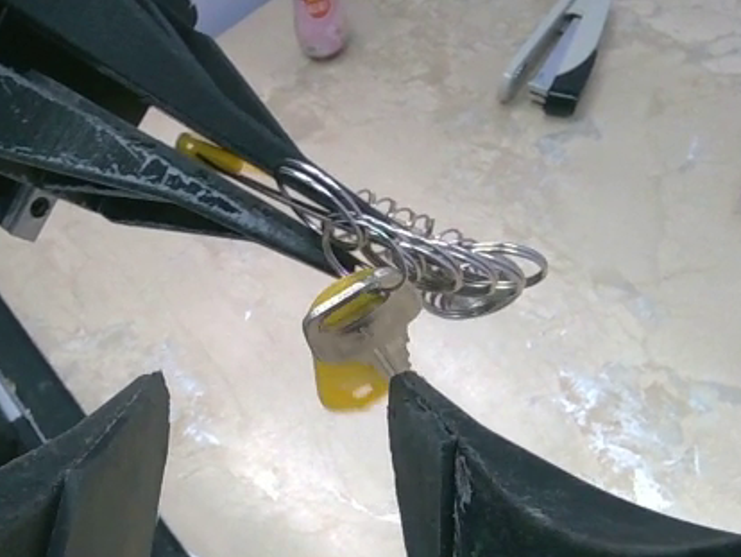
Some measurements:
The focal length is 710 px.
| left/right shift for the key seen at (349, 344) | 1.7 centimeters to the right |
